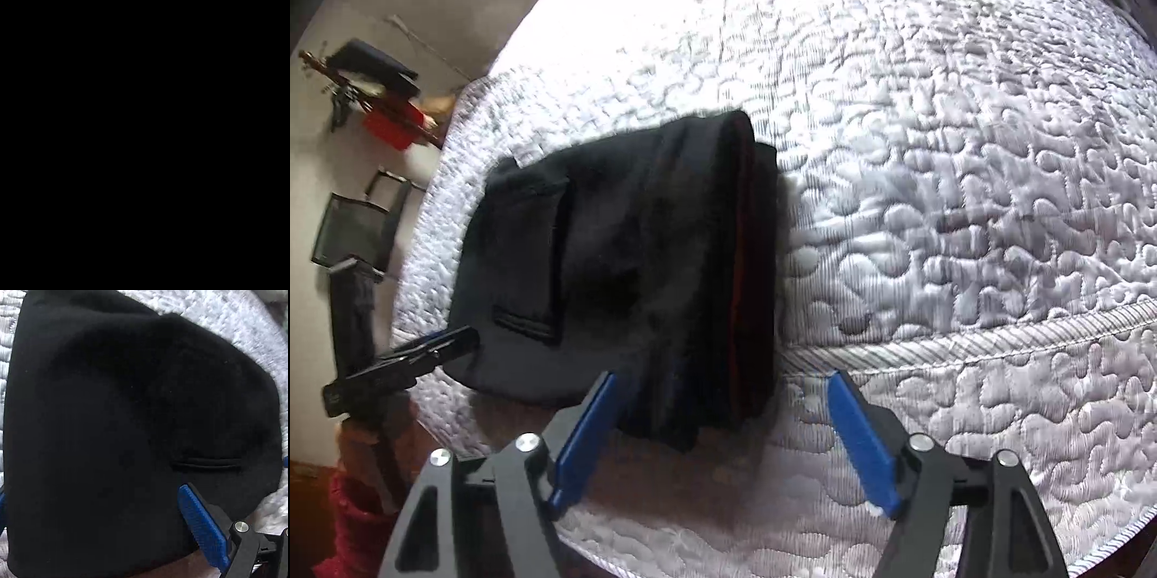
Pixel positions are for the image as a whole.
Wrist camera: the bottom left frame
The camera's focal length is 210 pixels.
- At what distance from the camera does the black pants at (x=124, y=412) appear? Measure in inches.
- 4.8 in.
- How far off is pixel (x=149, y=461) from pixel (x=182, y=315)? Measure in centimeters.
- 24.8 cm.
